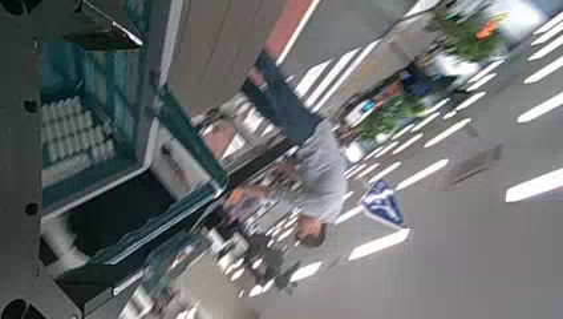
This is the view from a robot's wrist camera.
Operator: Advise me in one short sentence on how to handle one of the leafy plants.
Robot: Support it from underneath and avoid squeezing the leaves.
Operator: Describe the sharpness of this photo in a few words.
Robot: Blurry, especially in the background.
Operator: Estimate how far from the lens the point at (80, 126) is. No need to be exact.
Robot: 0.40m
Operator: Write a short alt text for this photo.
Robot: Tilted, blurry view of a person in a grey top indoors.
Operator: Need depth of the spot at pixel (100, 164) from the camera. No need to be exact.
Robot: 0.40m
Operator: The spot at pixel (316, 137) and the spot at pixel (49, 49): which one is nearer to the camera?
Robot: the spot at pixel (49, 49)
